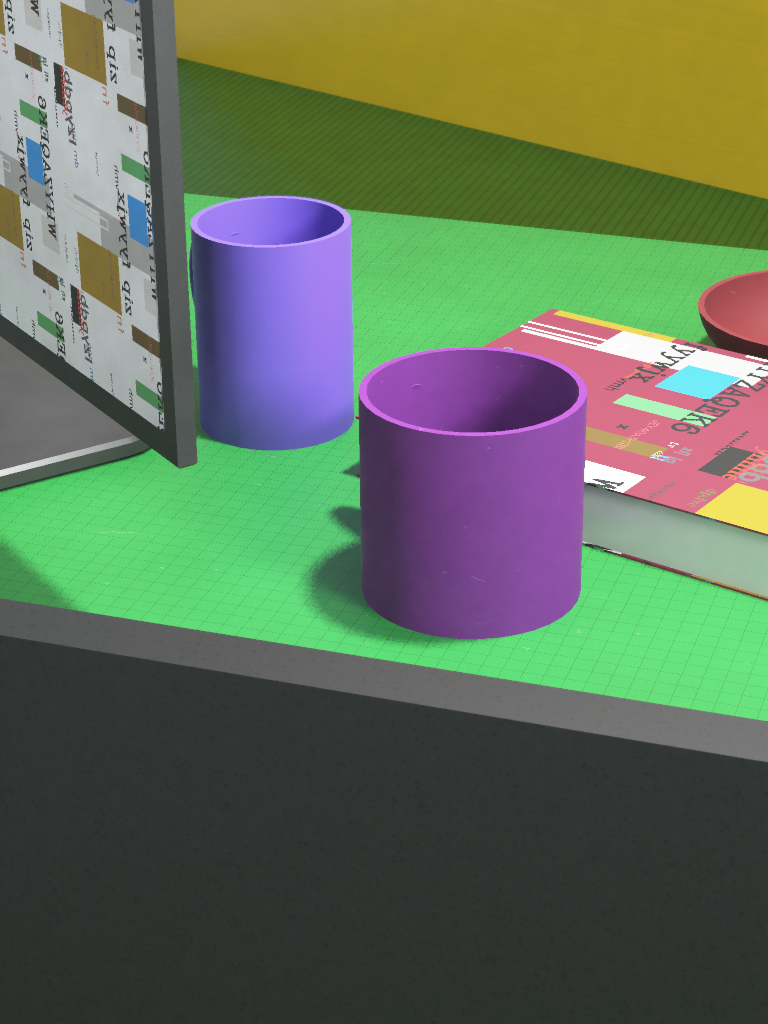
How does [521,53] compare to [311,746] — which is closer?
[311,746]

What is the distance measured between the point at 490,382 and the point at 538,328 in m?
0.176

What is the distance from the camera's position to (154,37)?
74.0 centimetres

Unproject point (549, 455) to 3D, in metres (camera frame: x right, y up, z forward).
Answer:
(0.062, 0.021, 0.831)

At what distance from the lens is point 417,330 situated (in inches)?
45.09

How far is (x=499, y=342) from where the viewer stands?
105.1 centimetres

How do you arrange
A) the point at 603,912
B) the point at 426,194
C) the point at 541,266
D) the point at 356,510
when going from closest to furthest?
the point at 603,912
the point at 356,510
the point at 541,266
the point at 426,194

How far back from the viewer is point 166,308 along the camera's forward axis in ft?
2.571

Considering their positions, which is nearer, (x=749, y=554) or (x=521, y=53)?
(x=749, y=554)

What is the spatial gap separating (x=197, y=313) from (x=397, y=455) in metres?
0.210

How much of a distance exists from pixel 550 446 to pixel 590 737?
0.257 m

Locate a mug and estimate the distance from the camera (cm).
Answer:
[273, 321], 98.5 cm

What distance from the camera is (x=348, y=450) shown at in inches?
39.85

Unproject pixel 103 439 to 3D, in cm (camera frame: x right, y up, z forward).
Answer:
(-12.6, 3.3, 100.1)

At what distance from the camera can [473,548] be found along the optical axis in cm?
83.7

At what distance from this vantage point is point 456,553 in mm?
838

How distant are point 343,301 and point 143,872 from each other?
40.3 cm

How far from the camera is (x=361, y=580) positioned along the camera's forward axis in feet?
2.922
